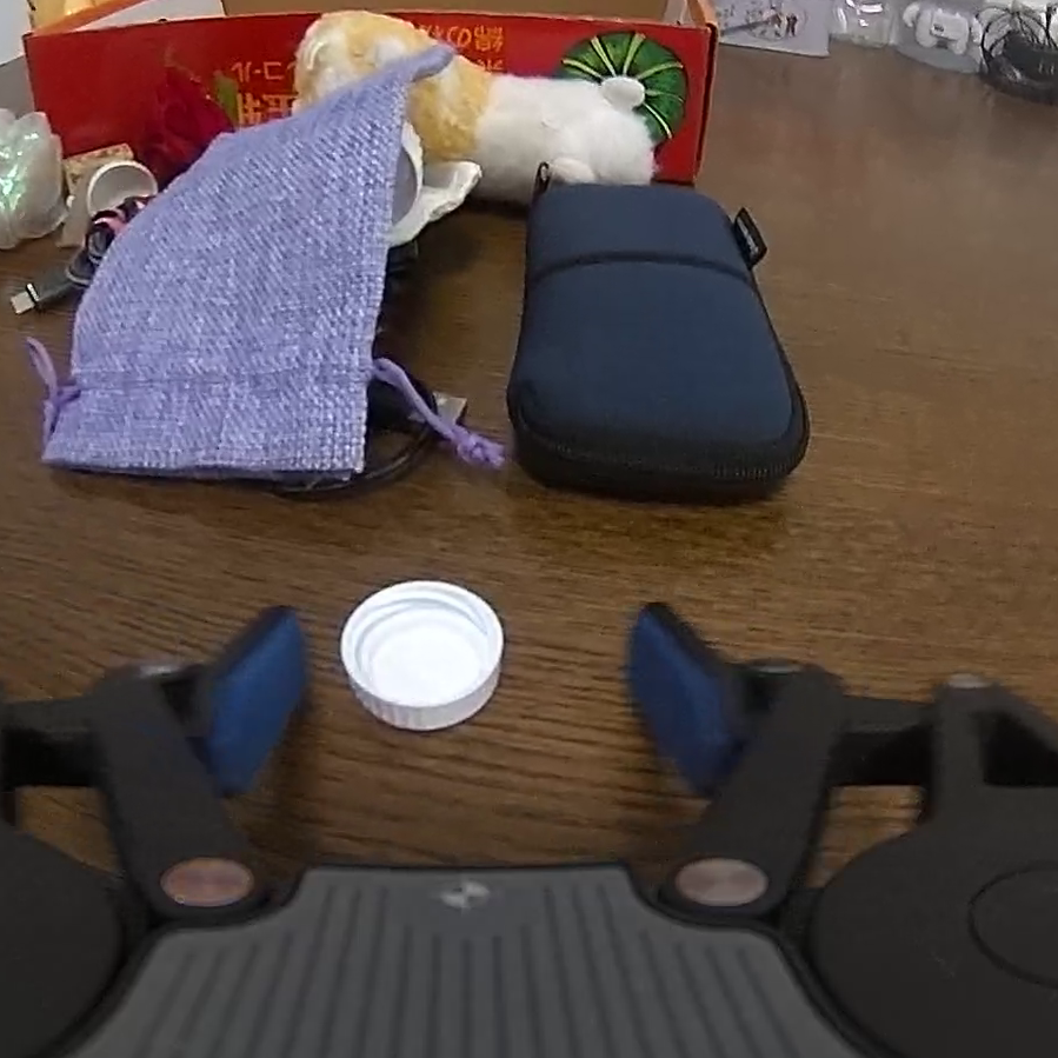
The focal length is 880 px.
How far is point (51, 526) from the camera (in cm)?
19.8
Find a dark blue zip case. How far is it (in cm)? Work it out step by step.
Location: (644, 347)
Endpoints: (517, 344), (780, 344)
Size in the image = 780 − 517 = 263 px
Real size ≈ 6.8 cm
Distance = focal length × real size / size in the image = 880 × 6.8 / 263 = 22.8 cm
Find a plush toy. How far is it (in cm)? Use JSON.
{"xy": [526, 118], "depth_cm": 30.3}
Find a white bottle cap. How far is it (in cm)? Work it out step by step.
Location: (424, 656)
Endpoints: (340, 656), (503, 656)
Size in the image = 503 − 340 = 163 px
Real size ≈ 3.0 cm
Distance = focal length × real size / size in the image = 880 × 3.0 / 163 = 16.2 cm
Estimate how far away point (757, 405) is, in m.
0.196
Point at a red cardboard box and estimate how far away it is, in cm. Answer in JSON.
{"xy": [91, 77], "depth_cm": 37.2}
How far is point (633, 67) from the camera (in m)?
0.336
